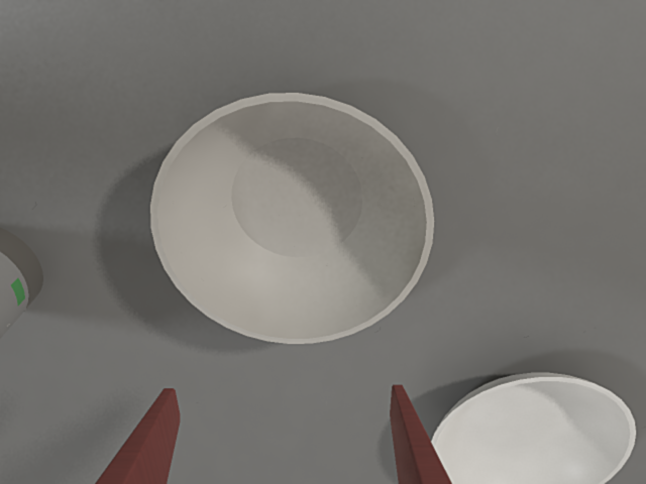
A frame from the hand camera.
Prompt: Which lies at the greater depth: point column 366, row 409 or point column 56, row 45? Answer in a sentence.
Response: Of point column 366, row 409 and point column 56, row 45, the one sitting further away is point column 366, row 409.

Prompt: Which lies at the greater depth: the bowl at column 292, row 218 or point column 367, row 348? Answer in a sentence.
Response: Of the bowl at column 292, row 218 and point column 367, row 348, the one sitting further away is point column 367, row 348.

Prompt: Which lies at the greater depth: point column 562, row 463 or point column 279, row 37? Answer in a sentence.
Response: Of point column 562, row 463 and point column 279, row 37, the one sitting further away is point column 562, row 463.

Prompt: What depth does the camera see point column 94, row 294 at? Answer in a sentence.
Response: The distance from the camera to point column 94, row 294 is 26.8 cm.

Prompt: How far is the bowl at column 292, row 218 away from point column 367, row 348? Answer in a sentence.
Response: The vector from the bowl at column 292, row 218 to point column 367, row 348 has a length of 9.3 cm.

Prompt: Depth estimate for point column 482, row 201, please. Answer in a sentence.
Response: In camera coordinates, point column 482, row 201 has a depth of 23.9 cm.

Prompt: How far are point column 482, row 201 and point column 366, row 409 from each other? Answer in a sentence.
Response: Point column 482, row 201 and point column 366, row 409 are 15.0 cm apart.

